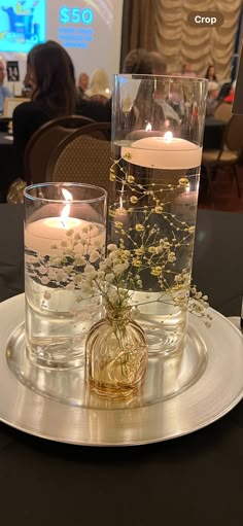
(1) In terms of depth, which comes first from the camera: the amber glass bud vase at pixel (115, 354) or the surface at (205, 261)?
Solution: amber glass bud vase at pixel (115, 354)
(2) Is the tall glass cylinder vase at pixel (158, 197) less than 20 inches out from the lens? (yes/no)
Solution: no
(3) Depth of the surface at (168, 278) from the viewer? Give it in inches.
Solution: 30.8
(4) So how far away from us is the surface at (29, 377) in this picture? Give it in inches.
Solution: 28.5
(5) What depth would a depth sensor at the camera report for the surface at (43, 283)? Give it in inches.
Solution: 28.4
